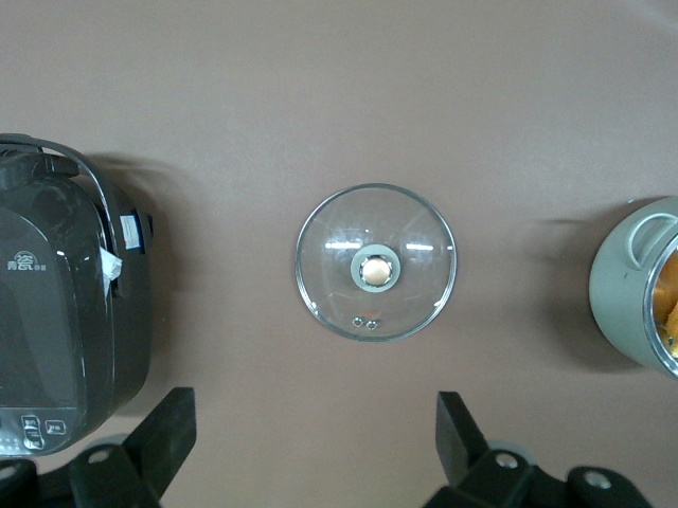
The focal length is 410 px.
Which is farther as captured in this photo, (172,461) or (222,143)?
(222,143)

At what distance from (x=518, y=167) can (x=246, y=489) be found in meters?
0.670

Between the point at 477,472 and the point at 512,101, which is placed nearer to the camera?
the point at 477,472

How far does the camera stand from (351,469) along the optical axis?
66.6cm

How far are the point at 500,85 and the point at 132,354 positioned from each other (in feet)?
2.071

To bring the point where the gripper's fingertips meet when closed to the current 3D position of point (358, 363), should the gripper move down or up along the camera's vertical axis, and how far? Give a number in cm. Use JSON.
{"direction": "down", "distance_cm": 10.2}

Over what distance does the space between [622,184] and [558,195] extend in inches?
3.59

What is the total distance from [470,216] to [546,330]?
21.1cm

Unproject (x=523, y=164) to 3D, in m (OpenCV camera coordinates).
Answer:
(0.264, -0.137, 0.594)

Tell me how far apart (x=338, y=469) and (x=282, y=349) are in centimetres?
22.1

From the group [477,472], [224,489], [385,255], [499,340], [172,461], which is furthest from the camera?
[224,489]

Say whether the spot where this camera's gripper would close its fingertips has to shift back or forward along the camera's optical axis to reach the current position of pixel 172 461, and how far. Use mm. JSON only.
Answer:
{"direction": "back", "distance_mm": 32}

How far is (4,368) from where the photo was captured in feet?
1.522

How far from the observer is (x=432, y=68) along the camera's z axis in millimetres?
582

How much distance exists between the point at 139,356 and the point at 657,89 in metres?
0.817

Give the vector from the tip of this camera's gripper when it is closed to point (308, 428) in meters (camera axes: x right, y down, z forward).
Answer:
(-0.044, 0.212, 0.497)

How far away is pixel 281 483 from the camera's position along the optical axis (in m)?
0.675

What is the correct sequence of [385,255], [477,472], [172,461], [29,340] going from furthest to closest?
[385,255] → [29,340] → [172,461] → [477,472]

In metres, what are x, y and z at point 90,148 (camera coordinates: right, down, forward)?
(-0.381, -0.167, 0.617)

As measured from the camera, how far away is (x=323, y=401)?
0.654 metres

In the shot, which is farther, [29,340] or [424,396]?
[424,396]

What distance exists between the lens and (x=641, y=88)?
0.573 m

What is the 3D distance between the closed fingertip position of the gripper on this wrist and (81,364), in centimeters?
42.2

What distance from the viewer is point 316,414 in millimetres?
657

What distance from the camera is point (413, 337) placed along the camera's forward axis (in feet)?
2.081

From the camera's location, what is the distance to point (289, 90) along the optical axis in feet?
1.949

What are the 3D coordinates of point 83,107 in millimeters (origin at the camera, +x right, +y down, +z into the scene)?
(-388, -227, 609)
